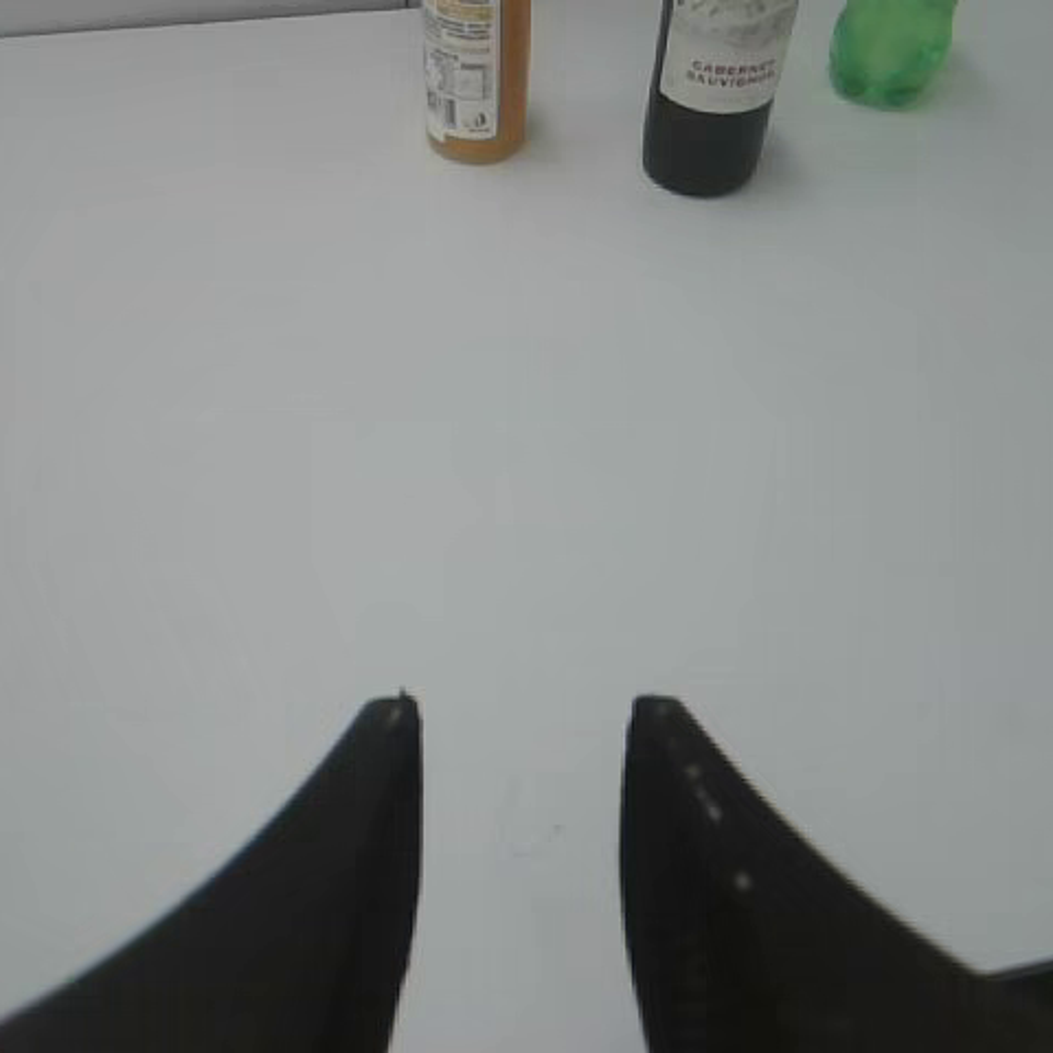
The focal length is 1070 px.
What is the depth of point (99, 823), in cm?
31.0
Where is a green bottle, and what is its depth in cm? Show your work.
Location: (887, 42)
Endpoints: (832, 54), (946, 54)
Apparent size = 946 − 832 = 114 px
Physical size ≈ 5.7 cm
Depth = focal length × physical size / apparent size = 1070 × 5.7 / 114 = 53.5 cm
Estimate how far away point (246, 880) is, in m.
0.08
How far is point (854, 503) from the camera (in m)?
0.40
